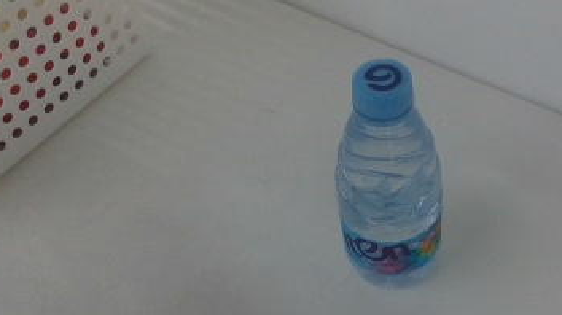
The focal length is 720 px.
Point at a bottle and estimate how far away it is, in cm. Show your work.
Position in the image: (389, 178)
Endpoints: (336, 171), (441, 171)
Span in the image = 441 - 336 = 105 px
Real span ≈ 6.0 cm
Depth = focal length × real span / span in the image = 720 × 6.0 / 105 = 41.1 cm
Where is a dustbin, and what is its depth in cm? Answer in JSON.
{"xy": [5, 59], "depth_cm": 49.3}
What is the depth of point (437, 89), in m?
0.592
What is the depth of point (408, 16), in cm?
58.9
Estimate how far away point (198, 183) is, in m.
0.538
